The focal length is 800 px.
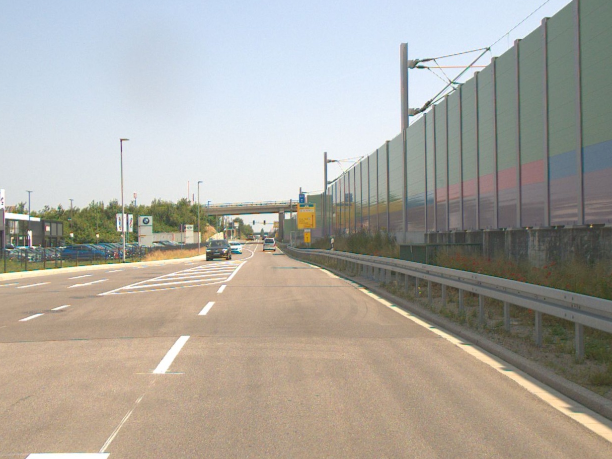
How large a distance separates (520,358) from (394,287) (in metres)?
12.1

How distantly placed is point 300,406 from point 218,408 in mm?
703

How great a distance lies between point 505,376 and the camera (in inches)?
332

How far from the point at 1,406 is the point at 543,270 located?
1177 cm

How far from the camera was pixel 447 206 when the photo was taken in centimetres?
2856

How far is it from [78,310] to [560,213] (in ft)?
34.9

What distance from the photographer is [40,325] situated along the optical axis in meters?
13.4

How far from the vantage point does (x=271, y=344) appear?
35.2 feet

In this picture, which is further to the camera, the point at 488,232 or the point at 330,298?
the point at 488,232

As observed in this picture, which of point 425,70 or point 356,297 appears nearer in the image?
point 356,297

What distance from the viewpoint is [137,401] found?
7053 millimetres

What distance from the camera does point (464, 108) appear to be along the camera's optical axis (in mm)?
26266

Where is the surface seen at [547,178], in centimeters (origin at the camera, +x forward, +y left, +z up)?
(1870, -559, 112)

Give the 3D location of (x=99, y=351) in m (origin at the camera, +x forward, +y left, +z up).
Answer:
(10.08, 2.61, -1.47)

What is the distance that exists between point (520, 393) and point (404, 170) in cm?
3032

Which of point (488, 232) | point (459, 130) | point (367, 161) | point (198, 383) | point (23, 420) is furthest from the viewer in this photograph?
point (367, 161)

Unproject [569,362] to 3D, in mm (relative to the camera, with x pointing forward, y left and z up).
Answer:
(8889, -2890, -1398)

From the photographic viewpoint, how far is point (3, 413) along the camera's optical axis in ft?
22.1

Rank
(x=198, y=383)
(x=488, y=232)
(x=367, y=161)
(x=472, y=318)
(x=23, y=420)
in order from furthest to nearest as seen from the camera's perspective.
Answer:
1. (x=367, y=161)
2. (x=488, y=232)
3. (x=472, y=318)
4. (x=198, y=383)
5. (x=23, y=420)

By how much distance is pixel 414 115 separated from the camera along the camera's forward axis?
37.8 m

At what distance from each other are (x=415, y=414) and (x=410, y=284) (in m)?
15.1

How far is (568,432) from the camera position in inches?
243

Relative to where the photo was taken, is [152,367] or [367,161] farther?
[367,161]
